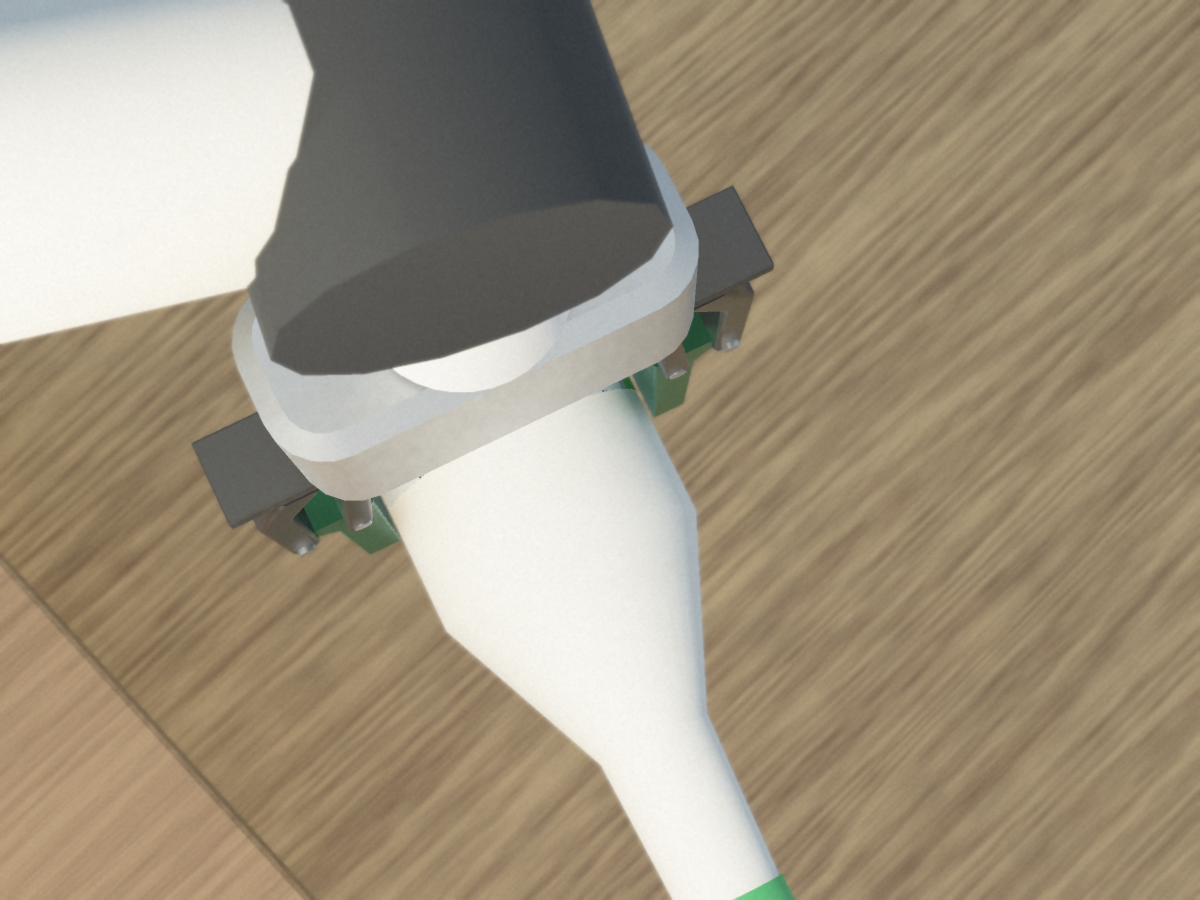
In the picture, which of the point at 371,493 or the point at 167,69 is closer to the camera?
the point at 167,69

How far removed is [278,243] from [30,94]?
3.9 cm

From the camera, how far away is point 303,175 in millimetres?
311

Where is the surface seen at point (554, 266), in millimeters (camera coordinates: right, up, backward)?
(-7, 27, -334)

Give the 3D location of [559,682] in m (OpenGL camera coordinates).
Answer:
(-0.011, -0.061, -0.606)

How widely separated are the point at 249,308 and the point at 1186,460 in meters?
1.341

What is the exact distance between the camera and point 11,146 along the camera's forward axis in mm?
297

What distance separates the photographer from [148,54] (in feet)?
1.002

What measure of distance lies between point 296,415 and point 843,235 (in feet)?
4.316

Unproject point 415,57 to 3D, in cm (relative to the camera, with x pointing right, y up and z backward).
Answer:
(-2.5, 5.3, -30.9)

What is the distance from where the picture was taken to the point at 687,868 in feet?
1.980

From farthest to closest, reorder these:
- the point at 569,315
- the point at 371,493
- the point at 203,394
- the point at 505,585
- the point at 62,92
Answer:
the point at 203,394
the point at 505,585
the point at 371,493
the point at 569,315
the point at 62,92

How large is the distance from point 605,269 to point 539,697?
11.20 inches

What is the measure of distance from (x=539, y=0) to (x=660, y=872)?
1.120 ft

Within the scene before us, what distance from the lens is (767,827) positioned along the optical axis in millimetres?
1642

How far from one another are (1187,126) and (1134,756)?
48.1 centimetres

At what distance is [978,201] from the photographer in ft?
5.712

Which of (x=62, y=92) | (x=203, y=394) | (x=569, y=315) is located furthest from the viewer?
(x=203, y=394)

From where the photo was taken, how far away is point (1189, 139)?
5.751 ft

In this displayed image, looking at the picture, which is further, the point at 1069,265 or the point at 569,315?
the point at 1069,265

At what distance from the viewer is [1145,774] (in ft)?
5.422

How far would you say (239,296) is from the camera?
1.720 m

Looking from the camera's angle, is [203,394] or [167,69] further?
[203,394]
